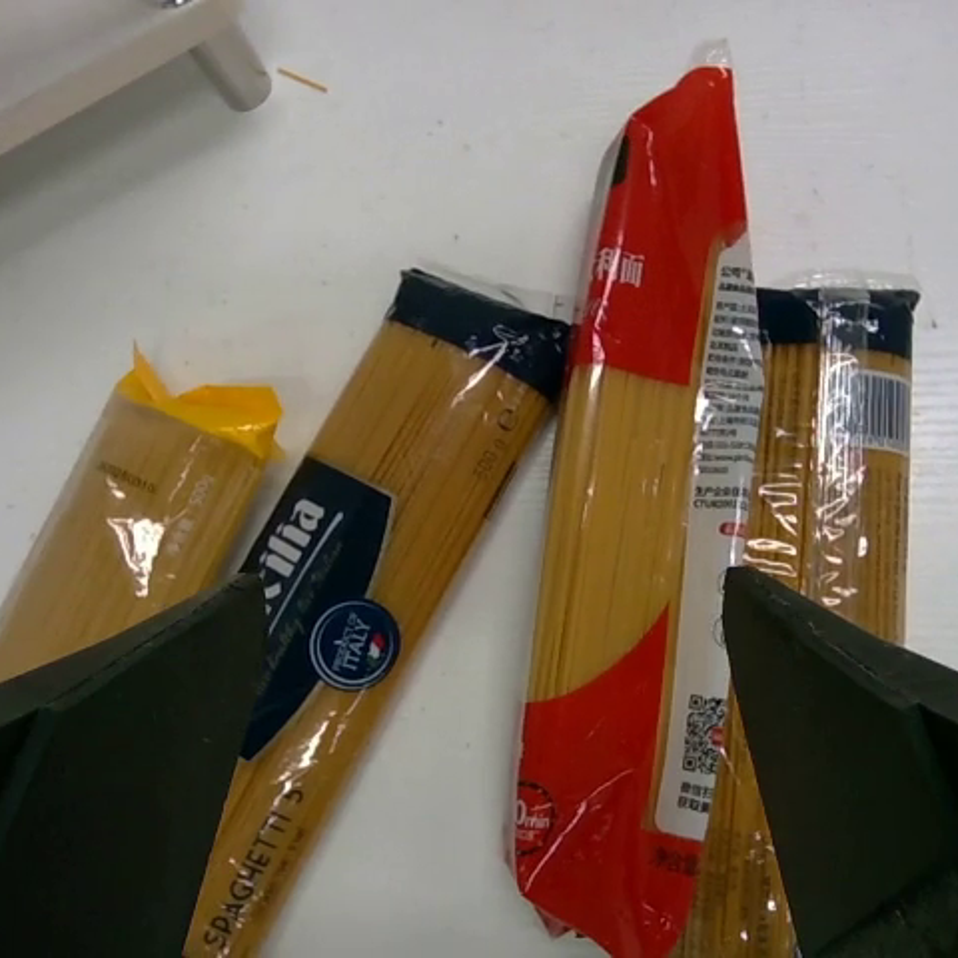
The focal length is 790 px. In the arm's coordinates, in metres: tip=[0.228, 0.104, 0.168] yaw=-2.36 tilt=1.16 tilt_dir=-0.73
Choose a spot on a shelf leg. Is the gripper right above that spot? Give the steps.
Shelf leg: at (238, 70)
Where the gripper would land: (551, 638)
Gap right in the image ≈ -0.134 m
Gap up in the image ≈ 0.250 m
Image right, in the arm's axes = (cos(yaw), sin(yaw)) = (cos(-2.36), sin(-2.36)) = (-0.710, -0.704)
Image up, in the arm's axes = (-sin(yaw), cos(yaw)) = (0.704, -0.710)
Move = gap right * image right + gap up * image up = -0.134 * (-0.710, -0.704) + 0.250 * (0.704, -0.710) = (0.271, -0.083) m
New position = tip + move = (0.228, 0.104) + (0.271, -0.083) = (0.499, 0.021) m
Distance to move = sqrt(0.271^2 + (-0.083)^2) = 0.283 m
Lined up (within 0.02 m)? 0.283 >= 0.02, so no
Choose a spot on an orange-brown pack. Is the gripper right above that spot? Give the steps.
Orange-brown pack: at (839, 479)
Where the gripper would land: (551, 638)
Gap right in the image ≈ 0.097 m
Gap up in the image ≈ 0.051 m
Image right, in the arm's axes = (cos(yaw), sin(yaw)) = (cos(-2.36), sin(-2.36)) = (-0.710, -0.704)
Image up, in the arm's axes = (-sin(yaw), cos(yaw)) = (0.704, -0.710)
Move = gap right * image right + gap up * image up = 0.097 * (-0.710, -0.704) + 0.051 * (0.704, -0.710) = (-0.033, -0.104) m
New position = tip + move = (0.228, 0.104) + (-0.033, -0.104) = (0.195, 0.000) m
Distance to move = sqrt((-0.033)^2 + (-0.104)^2) = 0.109 m
Lined up (within 0.02 m)? 0.109 >= 0.02, so no
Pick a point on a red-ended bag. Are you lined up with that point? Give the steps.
Red-ended bag: at (647, 398)
Where the gripper would land: (551, 638)
Gap right in the image ≈ 0.034 m
Gap up in the image ≈ 0.076 m
Image right, in the arm's axes = (cos(yaw), sin(yaw)) = (cos(-2.36), sin(-2.36)) = (-0.710, -0.704)
Image up, in the arm's axes = (-sin(yaw), cos(yaw)) = (0.704, -0.710)
Move = gap right * image right + gap up * image up = 0.034 * (-0.710, -0.704) + 0.076 * (0.704, -0.710) = (0.029, -0.078) m
New position = tip + move = (0.228, 0.104) + (0.029, -0.078) = (0.257, 0.026) m
Distance to move = sqrt(0.029^2 + (-0.078)^2) = 0.083 m
Lined up (within 0.02 m)? 0.083 >= 0.02, so no
